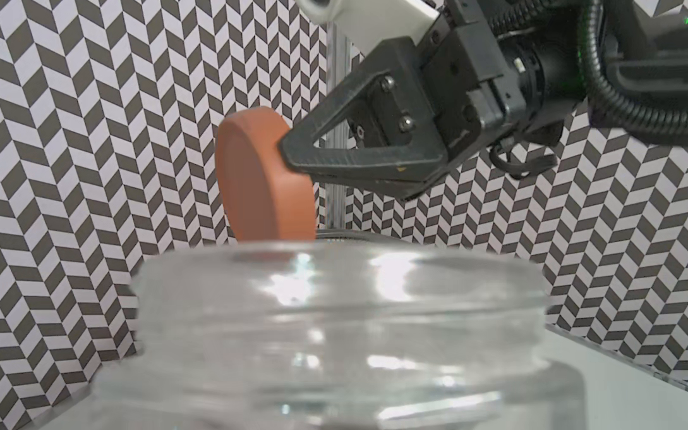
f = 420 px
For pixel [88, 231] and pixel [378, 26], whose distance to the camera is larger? The farther one is pixel [88, 231].
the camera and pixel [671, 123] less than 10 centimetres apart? No.
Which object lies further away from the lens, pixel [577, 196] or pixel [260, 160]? Pixel [577, 196] is the farther one.
